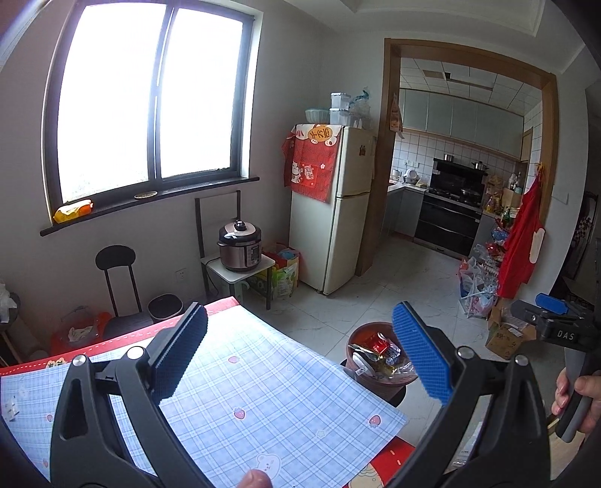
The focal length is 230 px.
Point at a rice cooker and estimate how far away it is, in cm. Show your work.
Position in the image: (240, 248)
Edge pixels: (239, 220), (239, 271)
Size in the image = 271 - 220 = 51 px
True size ≈ 31.6 cm
Depth = focal length × true size / size in the image = 230 × 31.6 / 51 = 142.5 cm
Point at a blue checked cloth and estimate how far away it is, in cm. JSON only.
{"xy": [255, 399], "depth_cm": 42.6}
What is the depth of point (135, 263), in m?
1.150
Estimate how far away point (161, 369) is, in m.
0.066
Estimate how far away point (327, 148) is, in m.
1.527
